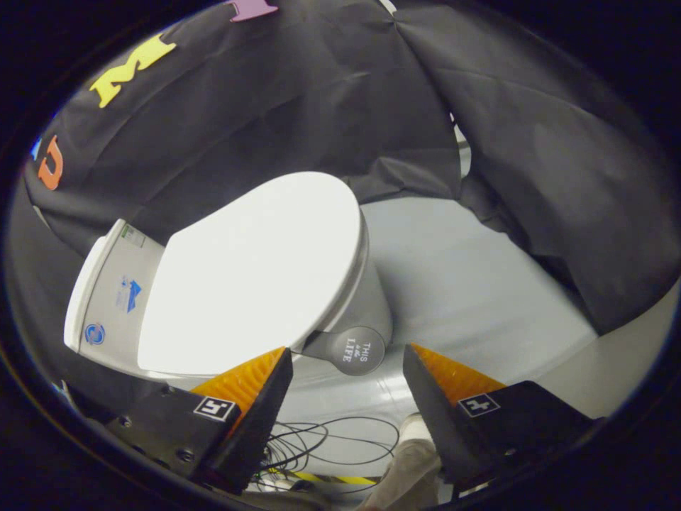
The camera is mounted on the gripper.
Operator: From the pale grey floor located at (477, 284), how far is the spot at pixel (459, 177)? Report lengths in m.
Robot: 0.427
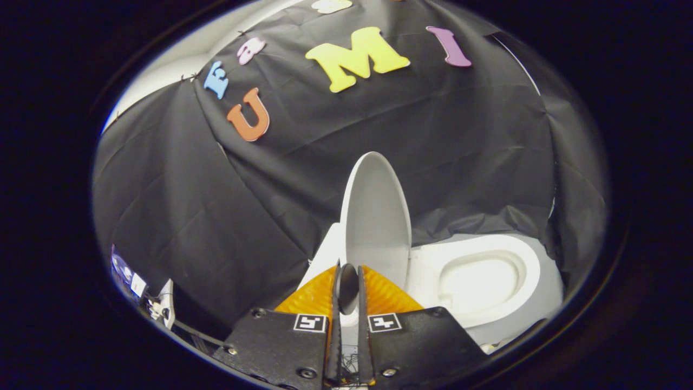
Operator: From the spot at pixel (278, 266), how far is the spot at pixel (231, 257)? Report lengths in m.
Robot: 0.374
